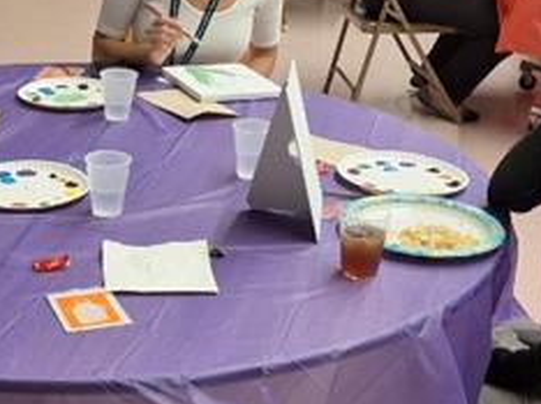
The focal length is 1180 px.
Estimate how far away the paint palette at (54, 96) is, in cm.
264.7
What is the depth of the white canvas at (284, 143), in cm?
200.8
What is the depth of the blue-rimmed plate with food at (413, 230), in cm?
200.0
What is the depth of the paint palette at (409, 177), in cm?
223.0
